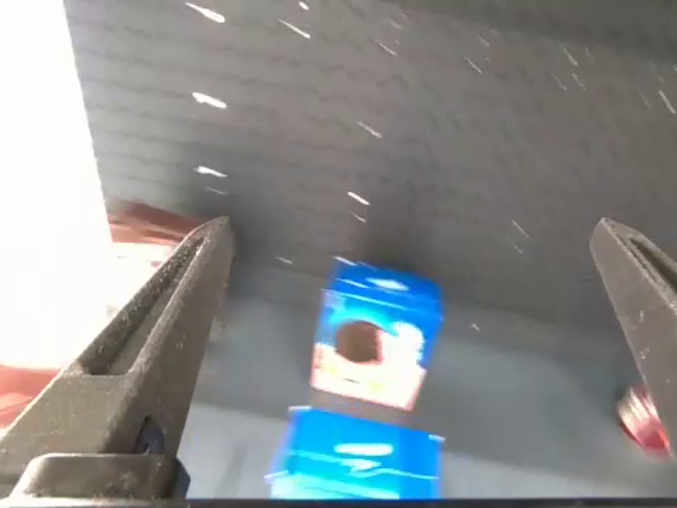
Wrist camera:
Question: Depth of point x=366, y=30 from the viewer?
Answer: 39.6 centimeters

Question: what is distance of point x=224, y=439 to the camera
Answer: 43.3 centimeters

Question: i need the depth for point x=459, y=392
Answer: 50.3 centimeters

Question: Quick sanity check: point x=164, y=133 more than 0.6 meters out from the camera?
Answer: nope

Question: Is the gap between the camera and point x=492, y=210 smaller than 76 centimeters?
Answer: yep

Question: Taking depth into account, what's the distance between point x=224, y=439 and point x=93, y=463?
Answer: 40.3 centimeters

